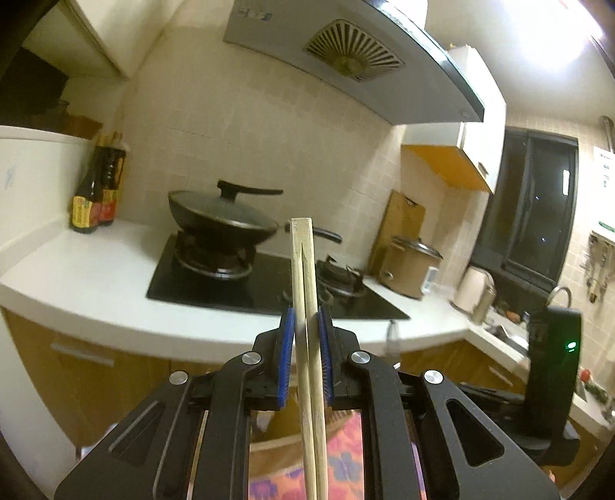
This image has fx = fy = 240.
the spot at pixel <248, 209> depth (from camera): 59 cm
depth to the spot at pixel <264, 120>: 79 cm
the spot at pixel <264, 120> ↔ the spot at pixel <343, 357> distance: 91 cm
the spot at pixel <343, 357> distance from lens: 9 cm
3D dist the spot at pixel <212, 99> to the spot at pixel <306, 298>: 87 cm
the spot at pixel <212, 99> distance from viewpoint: 67 cm
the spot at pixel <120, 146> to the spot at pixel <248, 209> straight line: 49 cm
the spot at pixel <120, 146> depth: 50 cm
